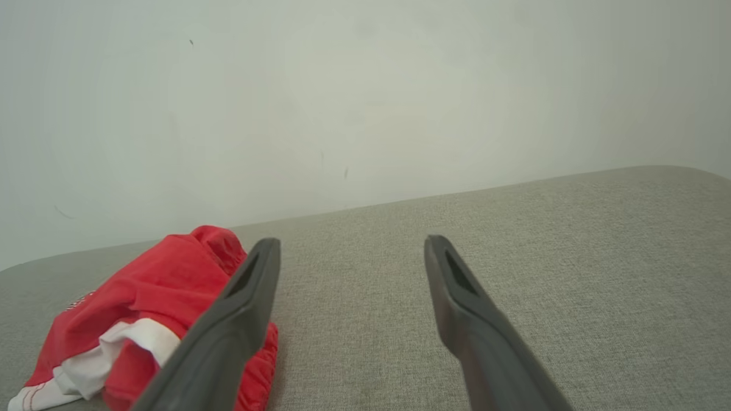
**Question:** Find out if the surface at 255,72 is farther than 100 centimetres from the camera
**Answer:** no

**Question:** Find out if the surface at 133,236 is farther than 50 centimetres from the camera
**Answer:** yes

**Question:** Find out if the surface at 283,313 is farther than 50 centimetres from the camera
**Answer:** no

**Question:** Find out if the surface at 518,302 is farther than 10 centimetres from the camera
**Answer:** yes

**Question:** Find out if the surface at 15,65 is farther than 100 centimetres from the camera
**Answer:** no

**Question:** Find out if the surface at 287,321 is farther than 10 centimetres from the camera
**Answer:** yes

**Question:** Checking: how far is the surface at 137,96 from my camera right now, in centimeters? Spell it out.
**Answer:** sixty centimetres

